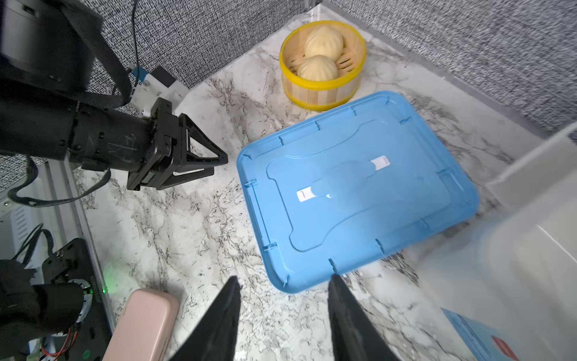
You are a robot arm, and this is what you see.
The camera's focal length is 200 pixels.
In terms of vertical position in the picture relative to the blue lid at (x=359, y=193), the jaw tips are further down.
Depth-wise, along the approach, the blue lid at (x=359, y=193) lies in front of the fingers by 21.7 cm.
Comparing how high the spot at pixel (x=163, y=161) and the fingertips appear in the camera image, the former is higher.
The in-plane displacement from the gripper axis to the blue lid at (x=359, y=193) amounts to 13.3 cm right and 8.8 cm down.
